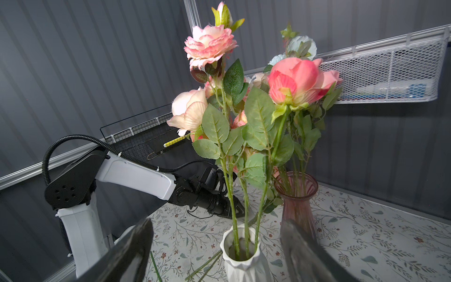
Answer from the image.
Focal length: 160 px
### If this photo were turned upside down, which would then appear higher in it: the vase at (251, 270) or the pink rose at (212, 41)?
the vase

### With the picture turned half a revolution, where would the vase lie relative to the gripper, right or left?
left

